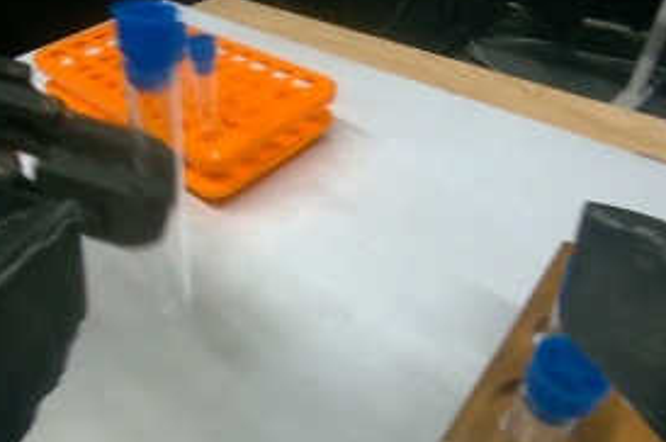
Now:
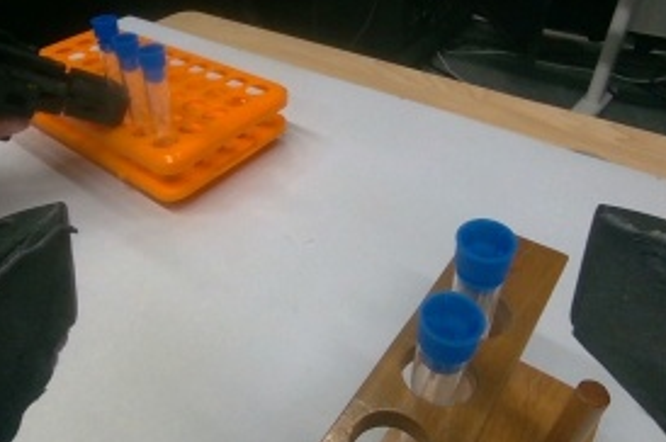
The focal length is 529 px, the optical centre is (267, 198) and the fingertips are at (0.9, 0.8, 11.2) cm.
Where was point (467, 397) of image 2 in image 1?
out of view
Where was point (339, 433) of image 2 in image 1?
out of view
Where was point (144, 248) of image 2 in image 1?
[187, 247]
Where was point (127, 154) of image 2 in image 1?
[170, 148]
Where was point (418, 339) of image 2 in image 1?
[525, 383]
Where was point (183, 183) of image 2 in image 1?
[228, 179]
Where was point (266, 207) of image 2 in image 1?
[312, 207]
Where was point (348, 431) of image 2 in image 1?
out of view
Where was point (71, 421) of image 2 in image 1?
[113, 430]
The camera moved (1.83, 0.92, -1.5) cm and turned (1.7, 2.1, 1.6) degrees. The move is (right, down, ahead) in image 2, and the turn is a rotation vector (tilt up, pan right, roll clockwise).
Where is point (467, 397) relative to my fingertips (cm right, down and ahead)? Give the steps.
Match in image 1: out of view, so can't triangulate
Depth ≈ 15.5 cm
Right of the camera = (x - centre x) × depth / focal length = (467 - 267) × 15.5 / 529 = 5.9 cm
Down from the camera = (y - centre y) × depth / focal length = (397 - 198) × 15.5 / 529 = 5.8 cm
Offset = (right, down, depth) - fingertips = (5.9, 5.8, 15.5) - (0.9, 0.8, 11.2) = (5.0, 5.0, 4.3) cm
If I closed now, would that point be between the fingertips? no
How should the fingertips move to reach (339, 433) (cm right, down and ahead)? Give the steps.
Match in image 1: out of view, so can't triangulate
Depth ≈ 14.9 cm
Right of the camera = (x - centre x) × depth / focal length = (339 - 267) × 14.9 / 529 = 2.0 cm
Down from the camera = (y - centre y) × depth / focal length = (433 - 198) × 14.9 / 529 = 6.6 cm
Offset = (right, down, depth) - fingertips = (2.0, 6.6, 14.9) - (0.9, 0.8, 11.2) = (1.1, 5.8, 3.7) cm
If I closed now, would that point be between the fingertips? no
